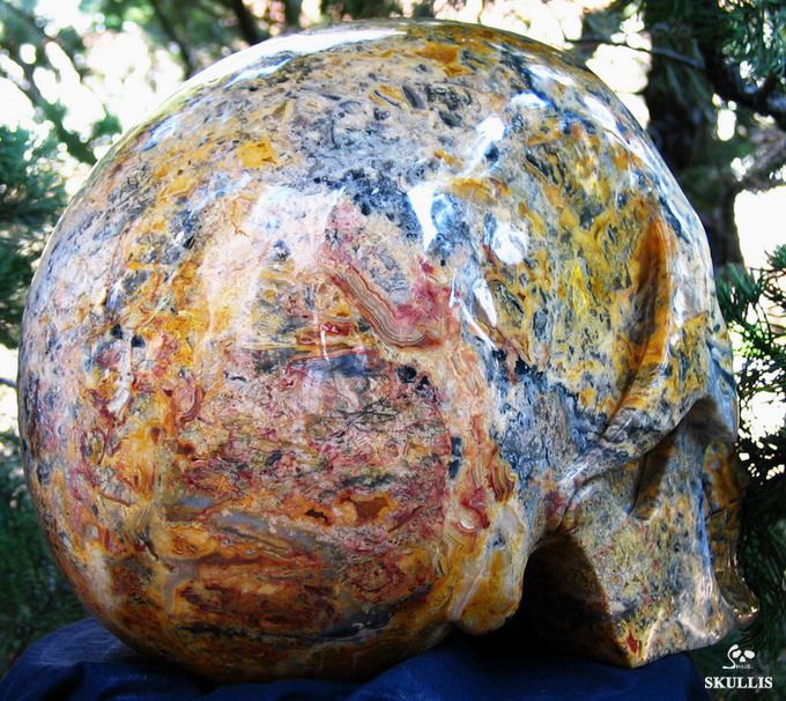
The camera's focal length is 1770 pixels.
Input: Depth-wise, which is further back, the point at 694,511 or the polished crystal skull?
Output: point at 694,511
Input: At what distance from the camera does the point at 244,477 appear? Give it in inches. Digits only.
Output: 19.9
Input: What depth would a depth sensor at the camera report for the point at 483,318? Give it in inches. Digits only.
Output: 20.4
